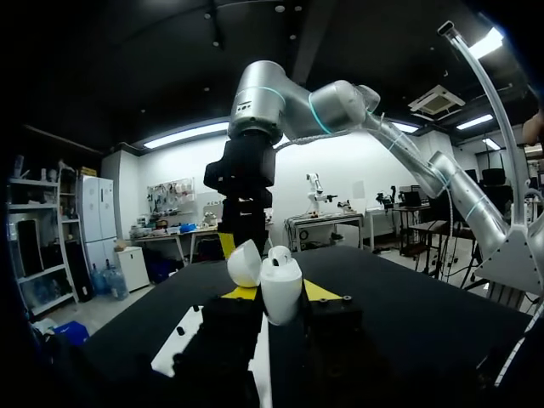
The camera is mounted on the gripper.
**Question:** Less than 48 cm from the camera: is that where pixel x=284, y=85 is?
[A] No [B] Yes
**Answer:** B

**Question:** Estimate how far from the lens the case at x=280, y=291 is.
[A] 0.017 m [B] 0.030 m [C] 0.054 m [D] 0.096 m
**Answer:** D

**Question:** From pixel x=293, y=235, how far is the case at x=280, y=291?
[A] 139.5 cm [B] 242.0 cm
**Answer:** B

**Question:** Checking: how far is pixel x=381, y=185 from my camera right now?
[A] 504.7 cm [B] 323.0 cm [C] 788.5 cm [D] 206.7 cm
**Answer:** B

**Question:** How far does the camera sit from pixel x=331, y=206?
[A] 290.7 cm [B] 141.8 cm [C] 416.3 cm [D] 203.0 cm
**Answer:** A

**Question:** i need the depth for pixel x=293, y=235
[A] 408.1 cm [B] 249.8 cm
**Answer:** B

